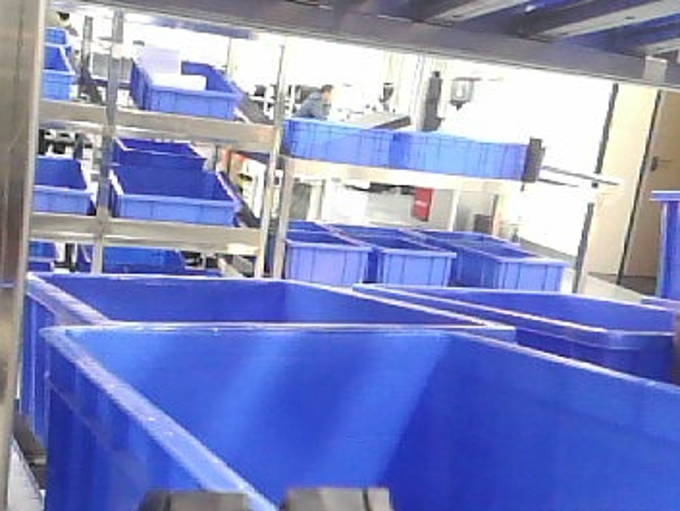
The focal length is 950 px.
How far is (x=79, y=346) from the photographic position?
0.545 meters

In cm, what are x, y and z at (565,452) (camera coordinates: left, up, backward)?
(-14.0, -12.3, -60.9)

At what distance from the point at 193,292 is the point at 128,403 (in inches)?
24.58

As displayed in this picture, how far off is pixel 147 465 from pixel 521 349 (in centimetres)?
41.0

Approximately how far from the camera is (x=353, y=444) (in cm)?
71.6

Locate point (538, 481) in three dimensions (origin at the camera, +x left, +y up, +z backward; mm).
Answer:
(-127, -146, -627)

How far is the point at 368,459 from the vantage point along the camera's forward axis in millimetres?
719

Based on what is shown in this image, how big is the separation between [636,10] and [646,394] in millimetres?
594

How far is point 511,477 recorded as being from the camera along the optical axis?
652 mm

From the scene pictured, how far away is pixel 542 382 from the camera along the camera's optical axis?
0.642 metres

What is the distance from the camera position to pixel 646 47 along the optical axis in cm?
120.4

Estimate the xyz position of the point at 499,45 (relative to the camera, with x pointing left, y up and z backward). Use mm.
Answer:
(-189, 251, -1173)

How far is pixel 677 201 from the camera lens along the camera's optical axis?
1.167m

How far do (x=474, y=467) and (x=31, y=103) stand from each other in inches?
20.60

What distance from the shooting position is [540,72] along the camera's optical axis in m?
1.177

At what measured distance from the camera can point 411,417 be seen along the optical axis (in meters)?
0.727
